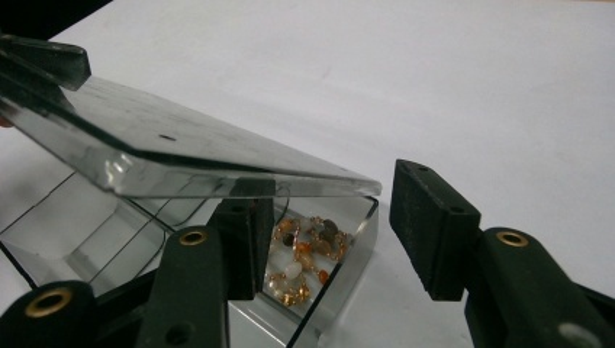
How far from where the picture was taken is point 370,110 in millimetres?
250

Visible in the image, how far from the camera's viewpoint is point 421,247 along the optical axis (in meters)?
0.08

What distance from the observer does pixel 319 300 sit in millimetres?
125

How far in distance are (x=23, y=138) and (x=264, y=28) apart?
0.910 feet

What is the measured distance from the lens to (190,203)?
22.1cm

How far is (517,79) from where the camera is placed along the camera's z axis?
0.24 m

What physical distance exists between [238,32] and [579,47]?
32.8 cm

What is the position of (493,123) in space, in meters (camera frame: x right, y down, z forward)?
(0.131, -0.035, 0.220)

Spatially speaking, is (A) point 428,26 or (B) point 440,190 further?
(A) point 428,26

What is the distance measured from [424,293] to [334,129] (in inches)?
5.22

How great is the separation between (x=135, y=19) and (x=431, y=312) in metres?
0.52

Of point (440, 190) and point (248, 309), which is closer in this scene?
point (440, 190)

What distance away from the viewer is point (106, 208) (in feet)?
0.75

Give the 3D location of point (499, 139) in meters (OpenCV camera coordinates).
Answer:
(0.129, -0.023, 0.210)

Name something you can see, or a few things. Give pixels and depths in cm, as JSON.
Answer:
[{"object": "bead", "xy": [305, 258], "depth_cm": 18.1}]

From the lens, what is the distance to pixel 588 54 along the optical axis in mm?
243

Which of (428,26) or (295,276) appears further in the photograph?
(428,26)

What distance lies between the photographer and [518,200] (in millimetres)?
182
